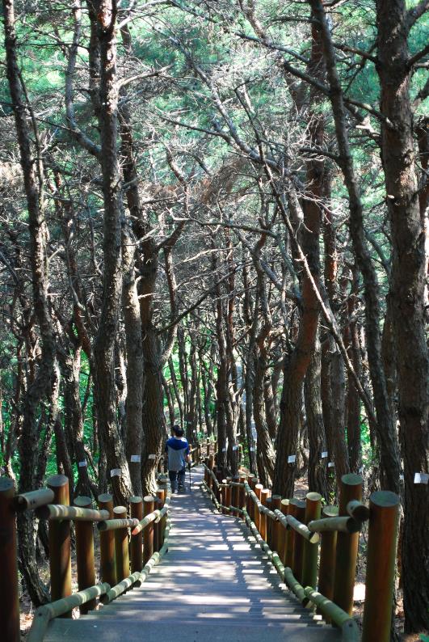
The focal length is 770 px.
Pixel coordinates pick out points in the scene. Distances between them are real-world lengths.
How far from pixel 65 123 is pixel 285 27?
4.56 metres

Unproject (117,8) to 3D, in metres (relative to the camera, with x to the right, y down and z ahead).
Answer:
(-1.17, -3.76, 9.30)

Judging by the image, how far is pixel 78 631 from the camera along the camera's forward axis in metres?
3.87

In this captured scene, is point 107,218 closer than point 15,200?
Yes

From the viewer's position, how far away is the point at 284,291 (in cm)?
1274

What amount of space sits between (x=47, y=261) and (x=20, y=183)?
5.21m

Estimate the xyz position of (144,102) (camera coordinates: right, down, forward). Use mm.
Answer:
(-1176, -3656, 12922)

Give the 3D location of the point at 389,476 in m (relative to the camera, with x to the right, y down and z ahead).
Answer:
(1.59, 1.42, 7.06)

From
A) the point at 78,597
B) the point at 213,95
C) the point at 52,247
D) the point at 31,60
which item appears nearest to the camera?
the point at 78,597

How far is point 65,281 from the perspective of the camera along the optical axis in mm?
19453

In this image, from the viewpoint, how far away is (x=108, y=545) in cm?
566

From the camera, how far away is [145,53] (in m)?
13.5

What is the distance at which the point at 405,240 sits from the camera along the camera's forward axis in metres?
6.95

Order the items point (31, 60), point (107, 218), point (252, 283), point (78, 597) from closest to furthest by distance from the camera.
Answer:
1. point (78, 597)
2. point (107, 218)
3. point (31, 60)
4. point (252, 283)

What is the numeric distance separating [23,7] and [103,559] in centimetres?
862

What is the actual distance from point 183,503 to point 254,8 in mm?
14485

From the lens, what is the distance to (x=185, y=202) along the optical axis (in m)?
13.8

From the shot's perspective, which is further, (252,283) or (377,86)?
(252,283)

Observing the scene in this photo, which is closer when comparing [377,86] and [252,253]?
[377,86]

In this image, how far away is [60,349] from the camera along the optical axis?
1709cm

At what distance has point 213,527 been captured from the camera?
1575 centimetres

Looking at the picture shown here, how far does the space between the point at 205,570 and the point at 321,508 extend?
4.04 metres

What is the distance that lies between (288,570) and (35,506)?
3.60m
